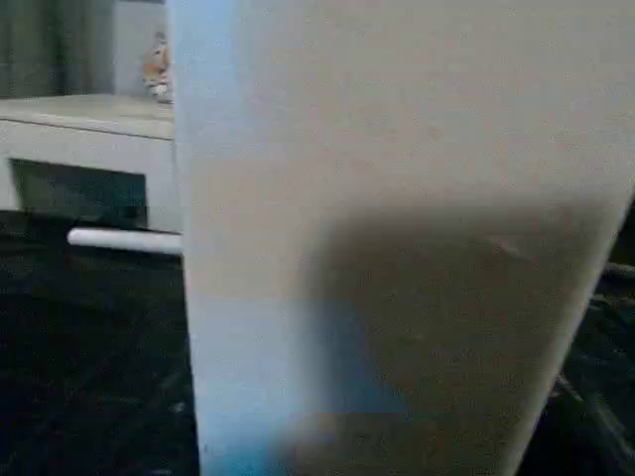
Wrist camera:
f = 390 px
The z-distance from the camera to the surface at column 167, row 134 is 65.0 cm.
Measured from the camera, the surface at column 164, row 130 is 64.7 cm away.
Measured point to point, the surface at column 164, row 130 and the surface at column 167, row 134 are 0.8 cm apart.
